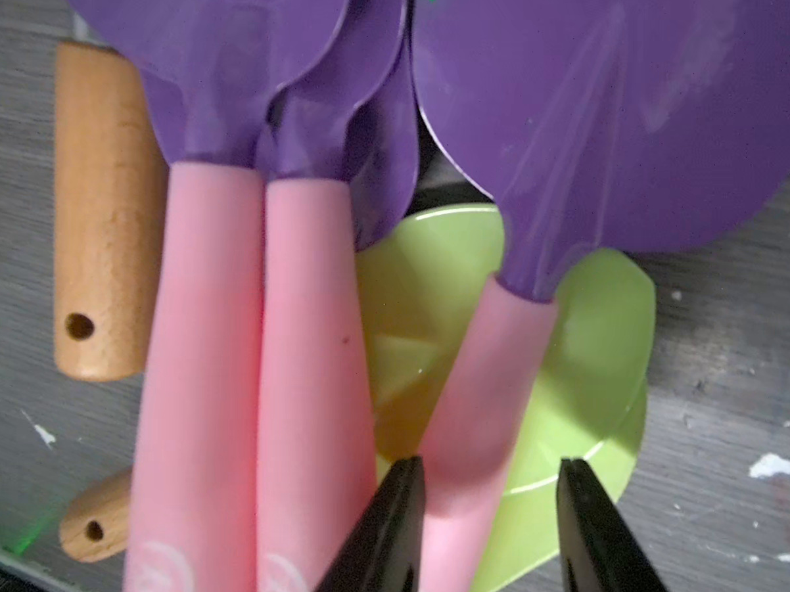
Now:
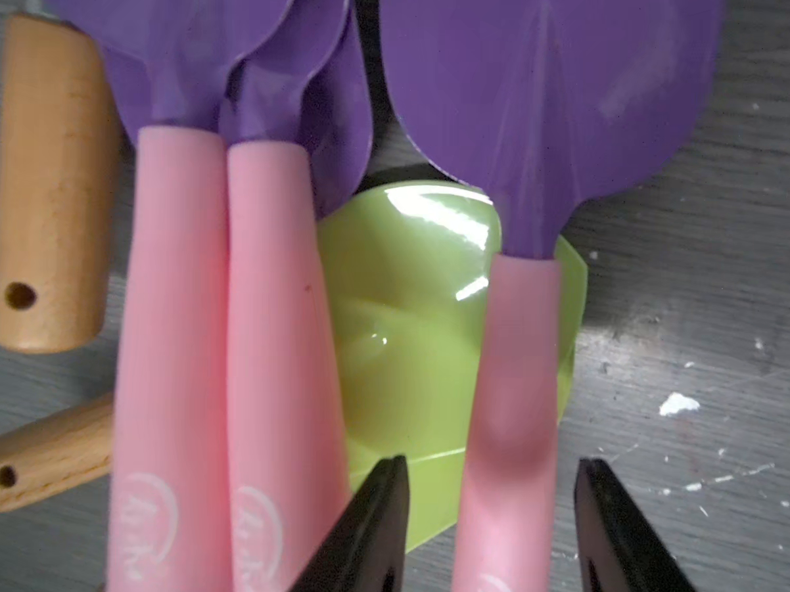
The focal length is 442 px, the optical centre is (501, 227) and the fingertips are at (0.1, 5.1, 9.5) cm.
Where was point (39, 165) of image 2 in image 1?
[91, 196]
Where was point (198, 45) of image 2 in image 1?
[237, 72]
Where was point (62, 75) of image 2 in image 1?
[111, 104]
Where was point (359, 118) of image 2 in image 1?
[405, 140]
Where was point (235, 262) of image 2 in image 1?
[269, 308]
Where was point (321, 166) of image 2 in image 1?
[362, 194]
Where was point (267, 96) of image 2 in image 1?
[309, 127]
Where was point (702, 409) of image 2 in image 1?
out of view
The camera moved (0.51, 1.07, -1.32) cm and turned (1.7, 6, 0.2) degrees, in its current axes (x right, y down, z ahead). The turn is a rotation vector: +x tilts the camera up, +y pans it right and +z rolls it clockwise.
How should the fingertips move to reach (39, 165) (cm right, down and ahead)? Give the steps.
Match in image 1: (91, 196)
Lens distortion: small
With the camera's turn undone = (91, 196) rotated by (-1.7, -6, -0.2) degrees = (-4, 208)
Shift in x = -4 − 39 = -43 px
Pixels from centre = -4 − 501 = -505 px
Depth = (focal length × move right − pixels from centre × move ahead) / shift = (442 × 0.51 − (-505) × (-1.32)) / (-43) = (225.42 − 666.6) / (-43) = -441.18 / (-43) = 10.3 cm
Right of the camera = (x − centre x) × depth / focal length = (39 − 501) × 10.3 / 442 = -10.8 cm
Down from the camera = (y − centre y) × depth / focal length = (165 − 227) × 10.3 / 442 = -1.4 cm
Offset = (right, down, depth) − fingertips = (-10.8, -1.4, 10.3) − (0.1, 5.1, 9.5) = (-10.9, -6.5, 0.8) cm
Between the fingers? no
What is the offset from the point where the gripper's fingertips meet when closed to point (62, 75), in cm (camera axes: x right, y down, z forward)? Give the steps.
Match in image 1: (111, 104)
Lens distortion: small
With the camera's turn undone = (111, 104) rotated by (-1.7, -6, -0.2) degrees = (23, 107)
Shift in x = 23 − 62 = -39 px
Pixels from centre = 23 − 501 = -478 px
Depth = (focal length × move right − pixels from centre × move ahead) / shift = (442 × 0.51 − (-478) × (-1.32)) / (-39) = (225.42 − 630.96) / (-39) = -405.54 / (-39) = 10.4 cm
Right of the camera ≈ -10.3 cm
Down from the camera ≈ -3.4 cm
Offset = (right, down, depth) − fingertips = (-10.3, -3.4, 10.4) − (0.1, 5.1, 9.5) = (-10.4, -8.5, 0.9) cm
Between the fingers? no
